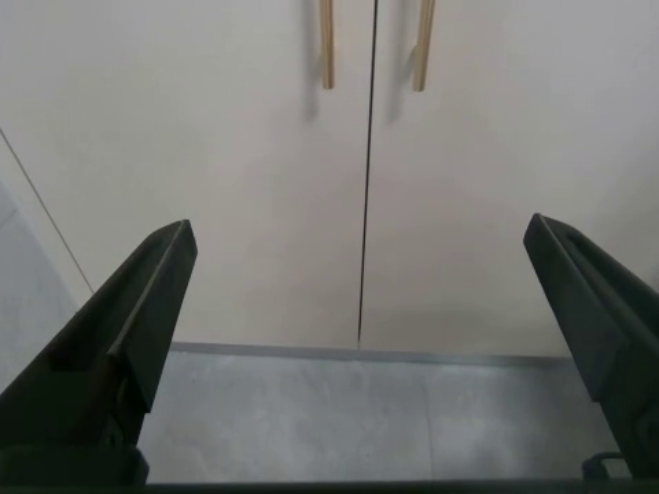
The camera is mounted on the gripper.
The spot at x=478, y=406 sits 813 millimetres from the camera.
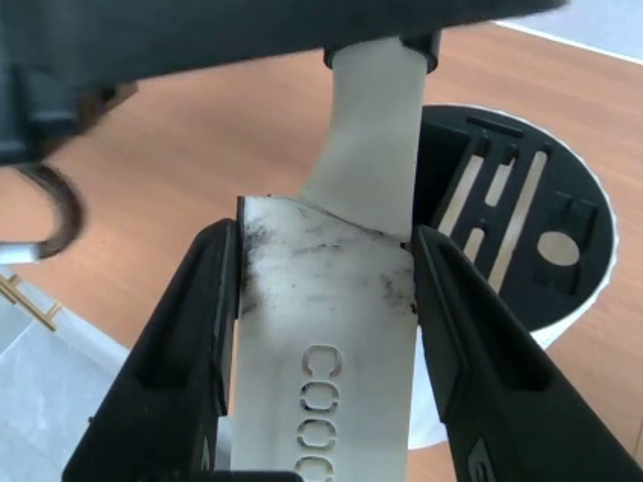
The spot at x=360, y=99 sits 127 millimetres from the camera.
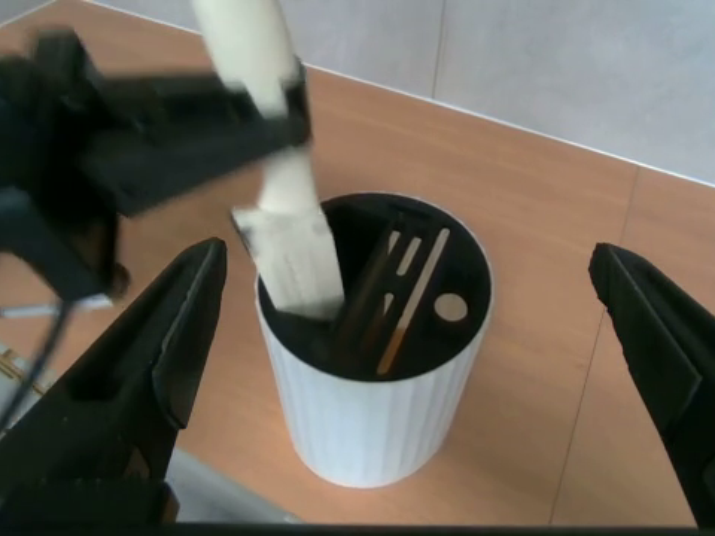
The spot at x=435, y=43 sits 709 millimetres from the camera.
